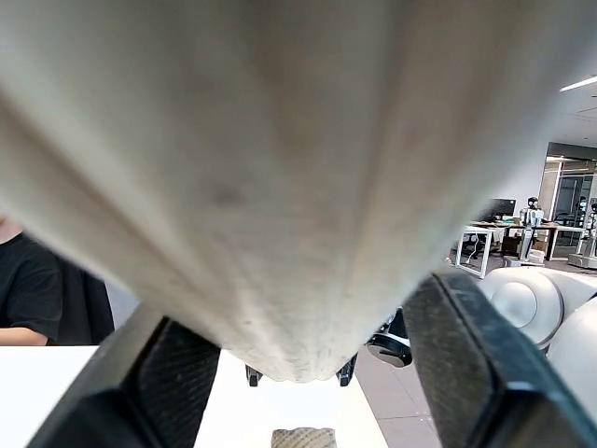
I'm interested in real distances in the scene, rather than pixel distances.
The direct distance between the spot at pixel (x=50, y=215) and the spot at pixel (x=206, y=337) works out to 4.3 cm.
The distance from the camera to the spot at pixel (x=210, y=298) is 5.7 cm.
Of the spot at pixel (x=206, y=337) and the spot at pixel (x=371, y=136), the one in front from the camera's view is the spot at pixel (x=371, y=136).
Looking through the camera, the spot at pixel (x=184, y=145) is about 3.5 cm away.
